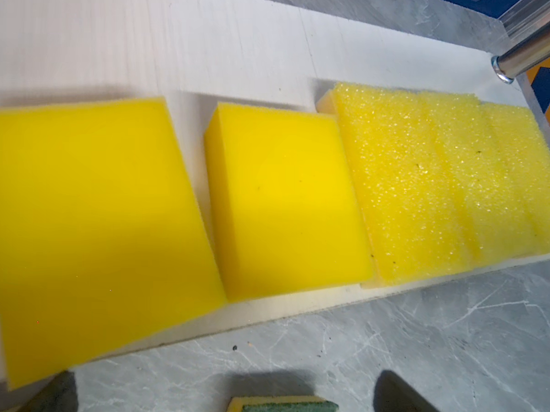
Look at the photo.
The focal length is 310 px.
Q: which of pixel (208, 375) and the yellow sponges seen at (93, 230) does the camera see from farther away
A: pixel (208, 375)
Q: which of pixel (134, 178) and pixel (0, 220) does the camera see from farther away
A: pixel (134, 178)
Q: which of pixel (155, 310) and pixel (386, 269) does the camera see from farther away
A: pixel (386, 269)
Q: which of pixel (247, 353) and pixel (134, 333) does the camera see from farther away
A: pixel (247, 353)
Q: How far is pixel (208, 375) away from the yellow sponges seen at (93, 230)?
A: approx. 13.2 cm
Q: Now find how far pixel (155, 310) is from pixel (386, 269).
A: approx. 12.1 cm
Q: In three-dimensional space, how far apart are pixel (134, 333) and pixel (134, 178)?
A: approx. 5.2 cm
